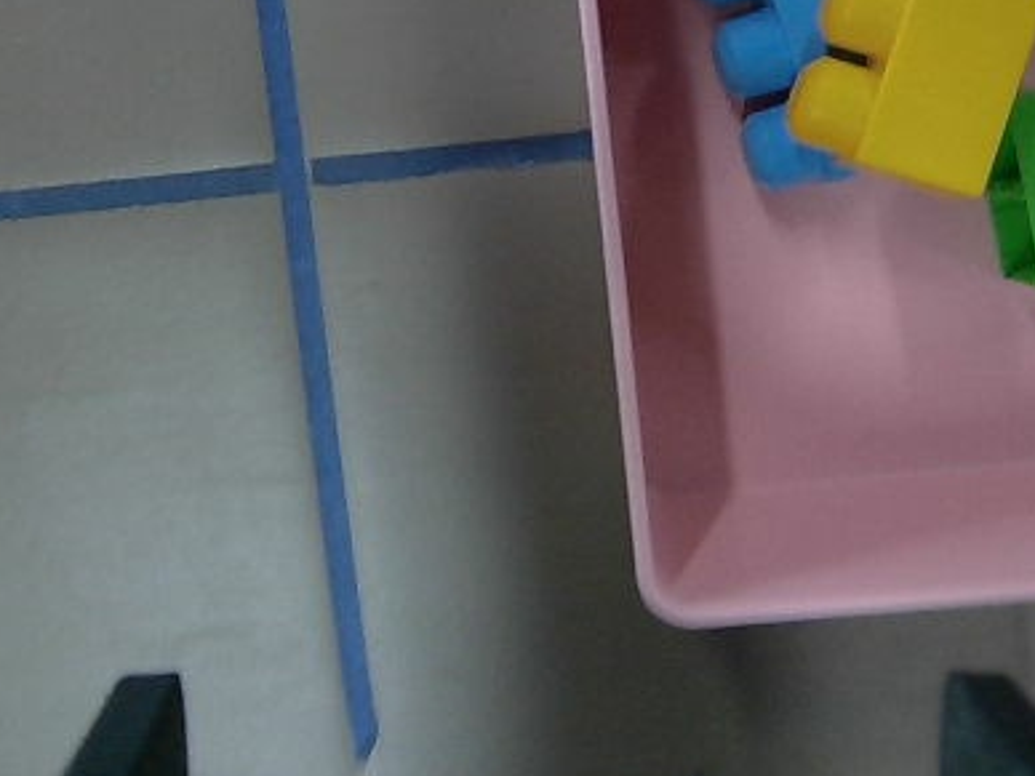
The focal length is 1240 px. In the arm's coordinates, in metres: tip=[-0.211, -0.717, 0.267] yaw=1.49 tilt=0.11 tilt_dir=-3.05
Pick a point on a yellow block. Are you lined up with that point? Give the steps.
Yellow block: at (945, 30)
Where the gripper would land: (534, 405)
Gap right in the image ≈ 0.119 m
Gap up in the image ≈ 0.116 m
Image right, in the arm's axes = (cos(yaw), sin(yaw)) = (cos(1.49), sin(1.49)) = (0.081, 0.997)
Image up, in the arm's axes = (-sin(yaw), cos(yaw)) = (-0.997, 0.081)
Move = gap right * image right + gap up * image up = 0.119 * (0.081, 0.997) + 0.116 * (-0.997, 0.081) = (-0.106, 0.128) m
New position = tip + move = (-0.211, -0.717) + (-0.106, 0.128) = (-0.317, -0.589) m
Distance to move = sqrt((-0.106)^2 + 0.128^2) = 0.166 m
Lined up (within 0.02 m)? 0.166 >= 0.02, so no
